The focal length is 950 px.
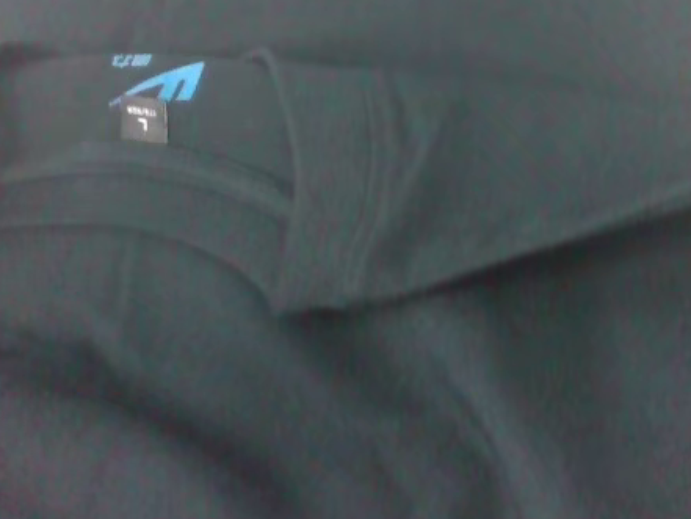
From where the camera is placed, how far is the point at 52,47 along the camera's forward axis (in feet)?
1.20

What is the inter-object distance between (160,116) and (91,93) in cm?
3.4

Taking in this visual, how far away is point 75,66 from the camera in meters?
0.35

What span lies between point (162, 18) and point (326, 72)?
7.2 cm

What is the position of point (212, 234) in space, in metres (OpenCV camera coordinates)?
(-0.042, -0.008, 0.304)

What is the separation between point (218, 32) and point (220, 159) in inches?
1.96

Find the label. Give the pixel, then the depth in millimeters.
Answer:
(160,85), 334 millimeters

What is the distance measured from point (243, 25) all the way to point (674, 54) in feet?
0.48

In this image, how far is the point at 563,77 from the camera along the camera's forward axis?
0.27 meters

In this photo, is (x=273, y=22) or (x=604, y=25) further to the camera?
(x=273, y=22)

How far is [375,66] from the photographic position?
0.30 metres

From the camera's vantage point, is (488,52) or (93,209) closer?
(488,52)

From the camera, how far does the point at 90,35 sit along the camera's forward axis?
359mm

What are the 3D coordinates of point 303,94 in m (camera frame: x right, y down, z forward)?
(-0.014, -0.054, 0.310)

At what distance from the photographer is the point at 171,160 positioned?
0.32 metres

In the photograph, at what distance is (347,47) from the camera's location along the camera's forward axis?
0.31 m

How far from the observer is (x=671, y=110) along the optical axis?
0.836 feet

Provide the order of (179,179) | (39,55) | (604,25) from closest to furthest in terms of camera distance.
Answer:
(604,25) < (179,179) < (39,55)
